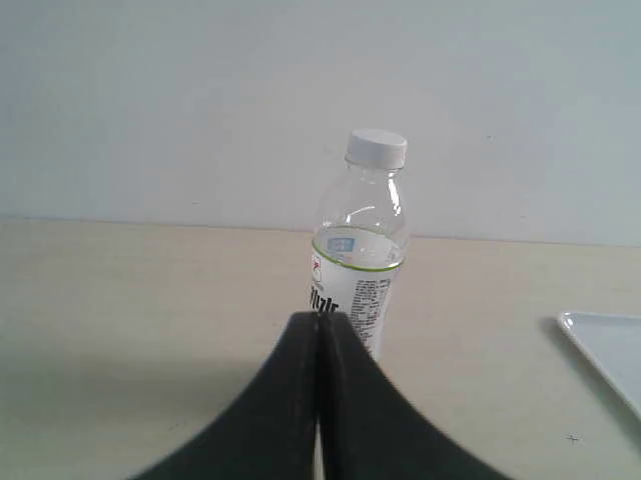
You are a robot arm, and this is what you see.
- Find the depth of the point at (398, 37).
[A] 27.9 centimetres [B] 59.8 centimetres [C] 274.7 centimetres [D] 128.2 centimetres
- B
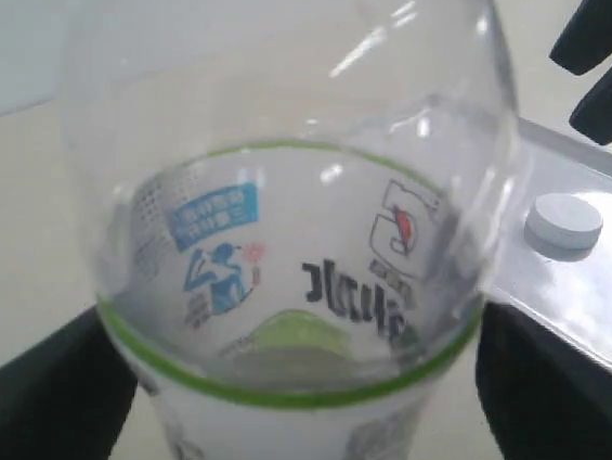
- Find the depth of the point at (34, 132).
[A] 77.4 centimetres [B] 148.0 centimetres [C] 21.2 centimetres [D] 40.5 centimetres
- D
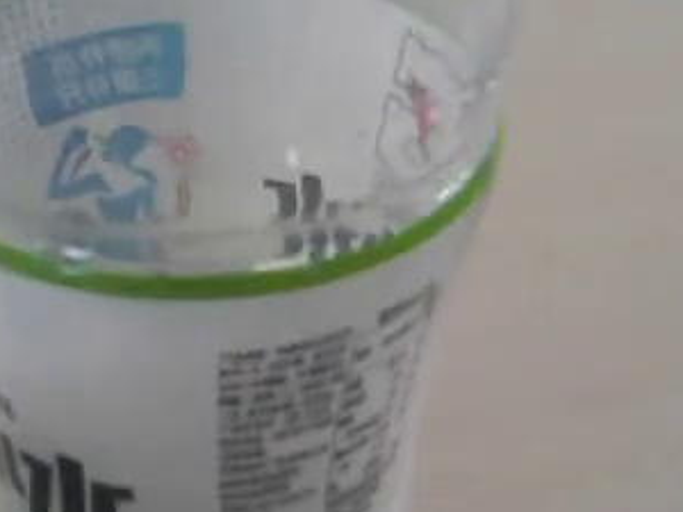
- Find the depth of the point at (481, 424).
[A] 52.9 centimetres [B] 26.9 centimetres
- B
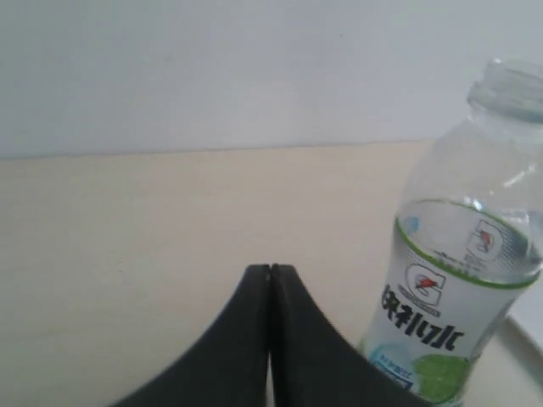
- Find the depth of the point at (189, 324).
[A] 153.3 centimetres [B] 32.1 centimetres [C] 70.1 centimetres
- B
